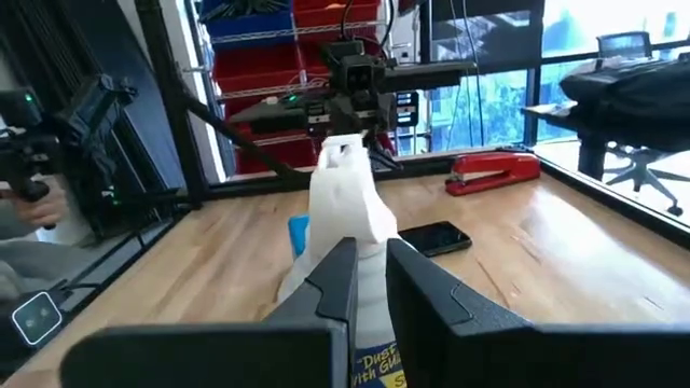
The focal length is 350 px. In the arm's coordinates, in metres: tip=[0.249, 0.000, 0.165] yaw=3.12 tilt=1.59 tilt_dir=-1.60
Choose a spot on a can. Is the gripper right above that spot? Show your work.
Can: at (345, 199)
Spot straight below the gripper: (387, 327)
Offset right in the image ≈ -0.009 m
Offset up in the image ≈ 0.013 m
Image right, in the arm's axes = (cos(yaw), sin(yaw)) = (cos(3.12), sin(3.12)) = (-1.000, 0.022)
Image up, in the arm's axes = (-sin(yaw), cos(yaw)) = (-0.022, -1.000)
Move = offset right × image right + offset up × image up = -0.009 × (-1.000, 0.022) + 0.013 × (-0.022, -1.000) = (0.009, -0.013) m
Target = tip + move = (0.249, 0.000) + (0.009, -0.013) = (0.258, -0.013) m
Length of the move = √(0.009² + (-0.013)²) = 0.016 m
Lined up (within 0.02 m)? 0.016 < 0.02, so yes
